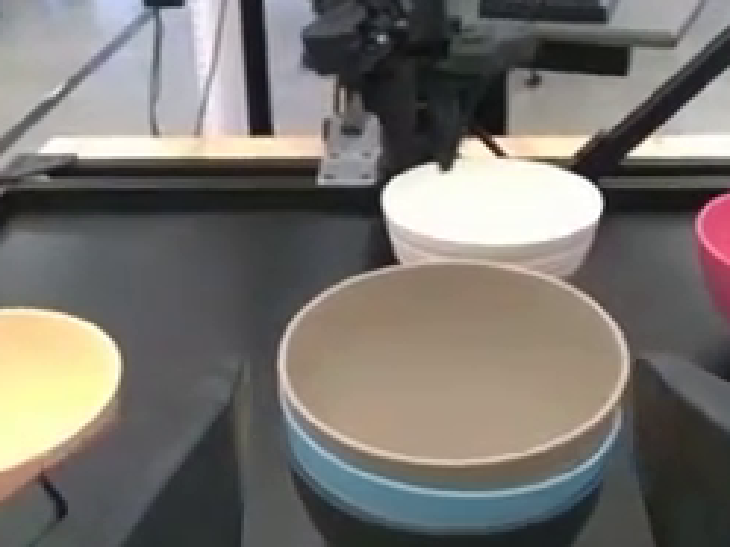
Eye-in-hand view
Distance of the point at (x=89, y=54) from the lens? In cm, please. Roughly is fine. Roughly 408 centimetres from the viewpoint.
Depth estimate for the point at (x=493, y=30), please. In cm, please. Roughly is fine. I'd say 62 centimetres.
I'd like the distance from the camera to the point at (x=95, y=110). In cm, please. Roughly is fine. That's 345 centimetres.
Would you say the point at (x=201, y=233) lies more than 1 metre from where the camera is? No.
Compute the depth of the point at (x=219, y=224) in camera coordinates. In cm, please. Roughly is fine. The point at (x=219, y=224) sits about 78 centimetres away.
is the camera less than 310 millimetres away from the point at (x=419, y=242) No.
